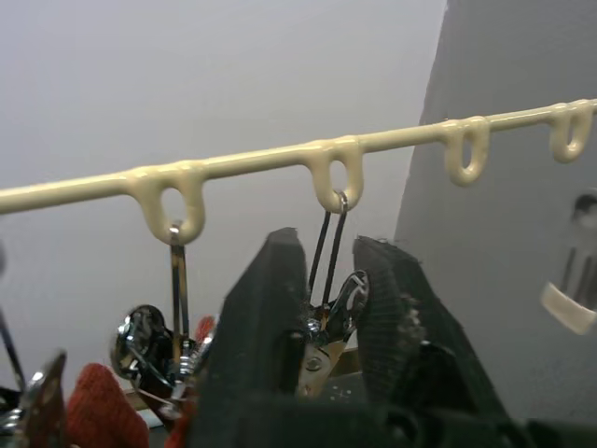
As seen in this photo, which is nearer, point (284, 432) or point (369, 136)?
point (284, 432)

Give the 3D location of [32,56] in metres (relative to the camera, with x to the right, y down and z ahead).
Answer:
(-0.425, -0.270, 0.576)

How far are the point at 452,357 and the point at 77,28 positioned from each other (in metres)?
0.718

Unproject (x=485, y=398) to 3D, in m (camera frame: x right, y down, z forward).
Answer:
(0.032, 0.030, 0.061)

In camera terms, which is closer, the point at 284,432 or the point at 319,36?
the point at 284,432

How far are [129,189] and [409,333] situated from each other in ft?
0.270

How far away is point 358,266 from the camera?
10.5cm

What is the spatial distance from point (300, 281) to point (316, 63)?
2.363ft

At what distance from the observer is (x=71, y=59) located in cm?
59.9

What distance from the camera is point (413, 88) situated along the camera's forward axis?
0.808 m

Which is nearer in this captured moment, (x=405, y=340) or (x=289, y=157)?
(x=405, y=340)

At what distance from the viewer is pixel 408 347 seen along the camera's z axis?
67 mm

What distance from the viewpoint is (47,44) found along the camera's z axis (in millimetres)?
572

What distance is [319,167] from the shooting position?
11.9 cm

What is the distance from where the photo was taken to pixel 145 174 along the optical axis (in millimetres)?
103

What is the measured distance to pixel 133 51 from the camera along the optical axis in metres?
0.621
